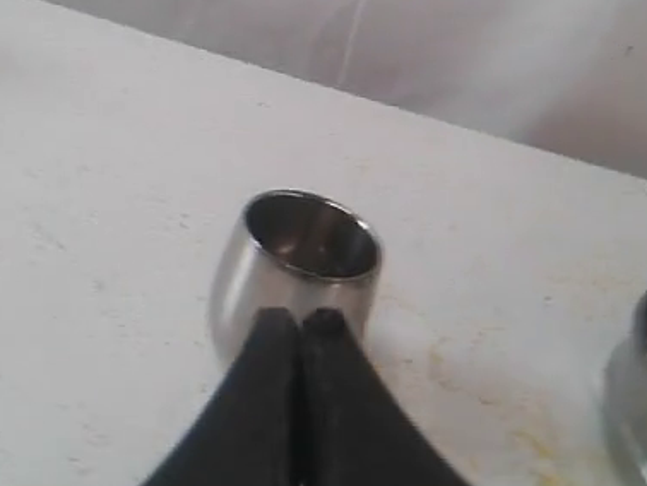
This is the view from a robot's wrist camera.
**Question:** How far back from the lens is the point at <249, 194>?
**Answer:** 53.1 cm.

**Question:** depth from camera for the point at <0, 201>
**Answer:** 44.9 cm.

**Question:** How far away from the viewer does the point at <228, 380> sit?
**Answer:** 9.7 cm.

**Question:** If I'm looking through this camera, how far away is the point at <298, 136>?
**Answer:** 62.1 cm.

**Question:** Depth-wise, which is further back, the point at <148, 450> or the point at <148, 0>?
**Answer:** The point at <148, 0>.

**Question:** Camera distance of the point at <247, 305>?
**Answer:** 36.3 cm.

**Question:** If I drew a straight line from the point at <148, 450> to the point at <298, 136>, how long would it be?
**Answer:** 32.3 cm.

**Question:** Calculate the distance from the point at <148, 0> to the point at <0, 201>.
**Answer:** 37.8 cm.

